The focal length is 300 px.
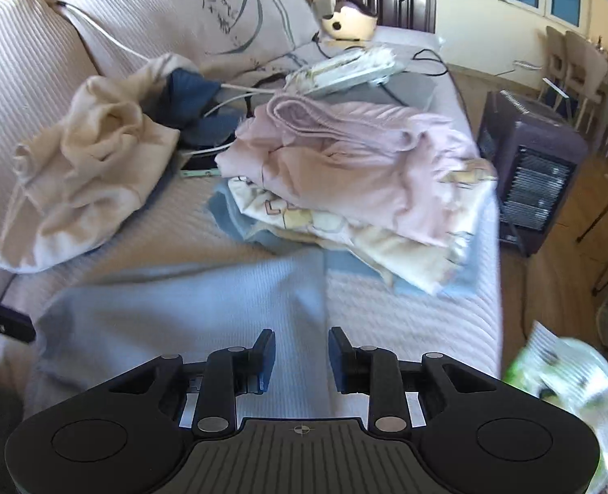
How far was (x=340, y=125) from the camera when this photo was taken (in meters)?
0.27

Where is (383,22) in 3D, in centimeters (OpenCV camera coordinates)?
(83.2, -238.0, 247.7)

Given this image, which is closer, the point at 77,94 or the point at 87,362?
the point at 87,362

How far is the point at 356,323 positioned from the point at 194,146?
38.8 cm

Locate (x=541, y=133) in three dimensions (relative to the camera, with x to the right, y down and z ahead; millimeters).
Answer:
(539, -269, 496)

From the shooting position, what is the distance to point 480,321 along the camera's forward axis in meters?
0.23

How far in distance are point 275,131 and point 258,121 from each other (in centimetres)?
2.5

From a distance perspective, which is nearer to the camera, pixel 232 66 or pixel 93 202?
pixel 93 202

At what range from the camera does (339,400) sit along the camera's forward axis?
19.0 centimetres

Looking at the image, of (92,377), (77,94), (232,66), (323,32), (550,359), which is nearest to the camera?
(92,377)

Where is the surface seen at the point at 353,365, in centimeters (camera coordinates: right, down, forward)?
(1.6, 3.8, 9.1)

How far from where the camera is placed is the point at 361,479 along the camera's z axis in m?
0.04

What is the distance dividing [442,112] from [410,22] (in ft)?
9.54

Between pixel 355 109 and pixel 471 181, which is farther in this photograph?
pixel 355 109

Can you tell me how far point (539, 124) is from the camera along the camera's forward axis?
1.619ft

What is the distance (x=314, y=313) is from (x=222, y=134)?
1.244 feet

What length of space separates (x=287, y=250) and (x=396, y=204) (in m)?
0.11

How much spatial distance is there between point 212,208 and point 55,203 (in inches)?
9.52

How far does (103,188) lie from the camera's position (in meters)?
0.31

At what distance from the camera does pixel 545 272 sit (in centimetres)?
70.9

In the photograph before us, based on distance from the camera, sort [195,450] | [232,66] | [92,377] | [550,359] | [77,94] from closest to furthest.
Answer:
[195,450] < [92,377] < [550,359] < [77,94] < [232,66]

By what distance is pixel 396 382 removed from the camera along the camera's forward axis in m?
0.07

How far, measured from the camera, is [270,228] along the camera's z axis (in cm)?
28.2
